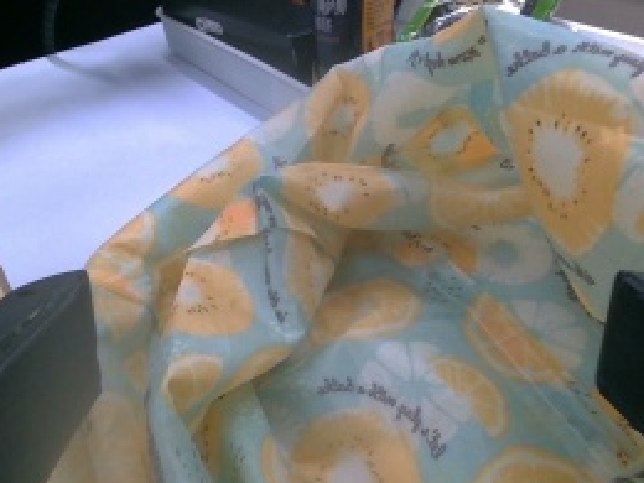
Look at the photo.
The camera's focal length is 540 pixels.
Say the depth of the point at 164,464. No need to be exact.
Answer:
Approximately 6in
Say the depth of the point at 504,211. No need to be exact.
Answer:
Approximately 9in
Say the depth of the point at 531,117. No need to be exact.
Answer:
Approximately 6in
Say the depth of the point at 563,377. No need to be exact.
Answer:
Approximately 8in
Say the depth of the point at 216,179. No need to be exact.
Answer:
Approximately 9in
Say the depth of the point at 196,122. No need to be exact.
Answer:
Approximately 16in
